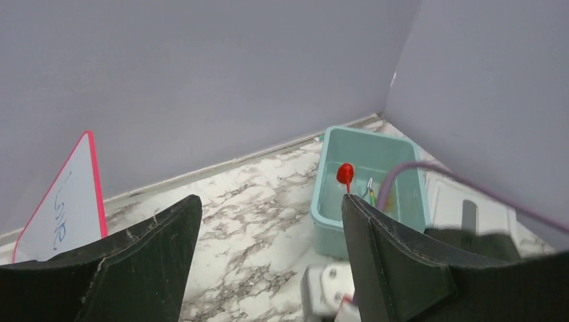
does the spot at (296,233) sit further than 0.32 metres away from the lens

yep

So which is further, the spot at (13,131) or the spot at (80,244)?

The spot at (13,131) is further.

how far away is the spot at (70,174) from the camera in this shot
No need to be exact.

0.48 metres from the camera.

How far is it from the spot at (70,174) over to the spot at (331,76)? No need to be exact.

Around 0.63 metres.

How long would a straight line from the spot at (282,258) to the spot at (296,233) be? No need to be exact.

Somewhere around 0.07 metres.

